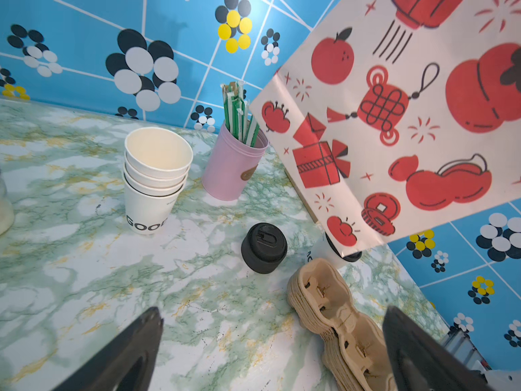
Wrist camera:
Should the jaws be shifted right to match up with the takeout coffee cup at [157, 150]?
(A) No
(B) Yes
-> A
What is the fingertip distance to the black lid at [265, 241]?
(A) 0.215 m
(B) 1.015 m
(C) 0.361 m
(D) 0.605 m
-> C
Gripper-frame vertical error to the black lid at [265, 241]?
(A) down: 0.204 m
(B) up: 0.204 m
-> A
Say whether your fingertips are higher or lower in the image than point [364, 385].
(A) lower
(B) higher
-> B
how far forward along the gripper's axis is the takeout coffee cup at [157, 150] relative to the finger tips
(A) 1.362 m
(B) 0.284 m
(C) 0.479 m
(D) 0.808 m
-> B
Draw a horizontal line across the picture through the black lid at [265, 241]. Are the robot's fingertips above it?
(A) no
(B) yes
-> A
